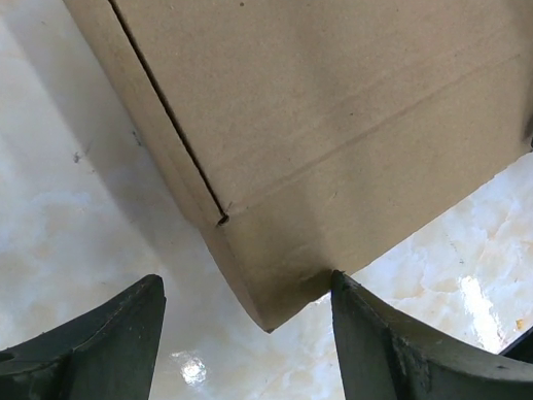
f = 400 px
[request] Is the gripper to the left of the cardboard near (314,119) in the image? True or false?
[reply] True
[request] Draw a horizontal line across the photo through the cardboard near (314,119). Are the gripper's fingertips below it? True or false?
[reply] True.
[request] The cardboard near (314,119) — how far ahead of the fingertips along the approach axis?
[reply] Along the gripper's pointing direction, the cardboard near (314,119) lies ahead of the fingertips by 26 mm.
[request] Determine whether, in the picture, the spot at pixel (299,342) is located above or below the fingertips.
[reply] In the picture, the spot at pixel (299,342) is below the fingertips.
